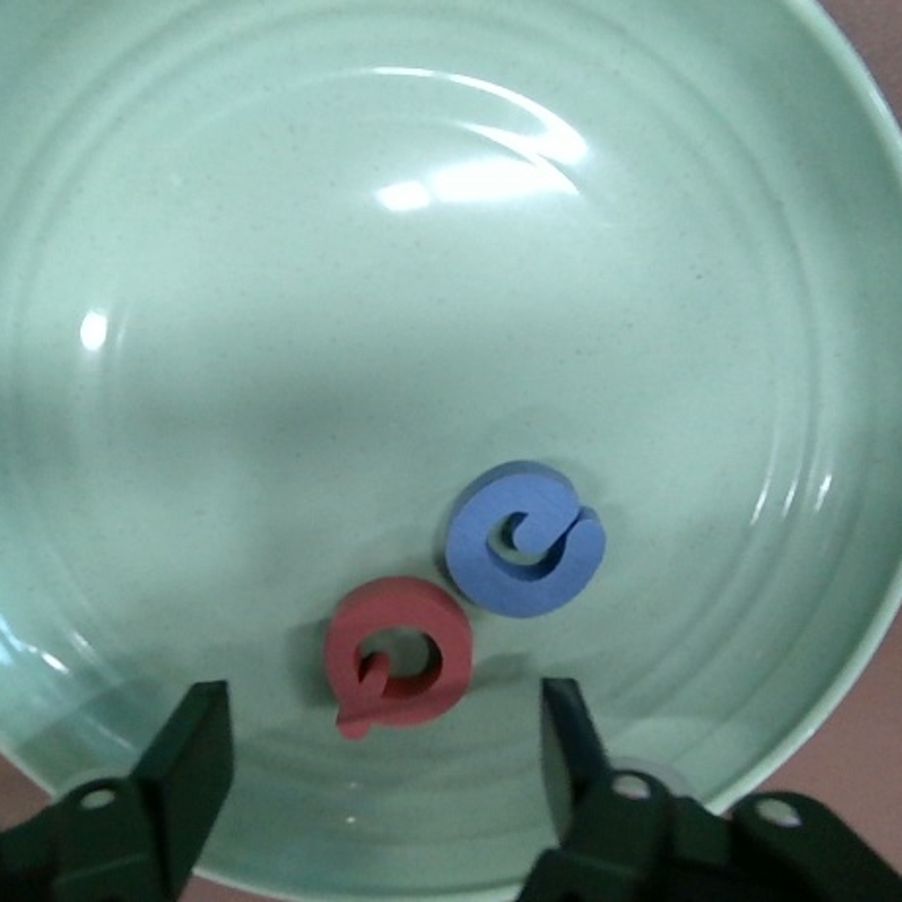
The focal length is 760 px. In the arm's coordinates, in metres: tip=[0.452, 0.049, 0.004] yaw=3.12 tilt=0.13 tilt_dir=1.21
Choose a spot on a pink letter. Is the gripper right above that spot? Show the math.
Pink letter: at (400, 657)
Where the gripper would land: (383, 710)
Error right in the picture ≈ 0.004 m
Error up in the picture ≈ 0.009 m
Picture right, in the arm's axes = (cos(yaw), sin(yaw)) = (cos(3.12), sin(3.12)) = (-1.000, 0.022)
Picture up, in the arm's axes = (-sin(yaw), cos(yaw)) = (-0.022, -1.000)
Move = error right × picture right + error up × picture up = 0.004 × (-1.000, 0.022) + 0.009 × (-0.022, -1.000) = (-0.004, -0.009) m
Goal = tip + move = (0.452, 0.049) + (-0.004, -0.009) = (0.448, 0.040) m
Distance to move = √((-0.004)² + (-0.009)²) = 0.010 m
Lined up (within 0.02 m)? 0.010 < 0.02, so yes
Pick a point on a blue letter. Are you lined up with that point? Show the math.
Blue letter: at (524, 538)
Where the gripper would land: (383, 710)
Error right in the picture ≈ 0.030 m
Error up in the picture ≈ 0.041 m
Picture right, in the arm's axes = (cos(yaw), sin(yaw)) = (cos(3.12), sin(3.12)) = (-1.000, 0.022)
Picture up, in the arm's axes = (-sin(yaw), cos(yaw)) = (-0.022, -1.000)
Move = error right × picture right + error up × picture up = 0.030 × (-1.000, 0.022) + 0.041 × (-0.022, -1.000) = (-0.031, -0.040) m
Goal = tip + move = (0.452, 0.049) + (-0.031, -0.040) = (0.421, 0.009) m
Distance to move = √((-0.031)² + (-0.040)²) = 0.051 m
Lined up (within 0.02 m)? 0.051 ≥ 0.02, so no
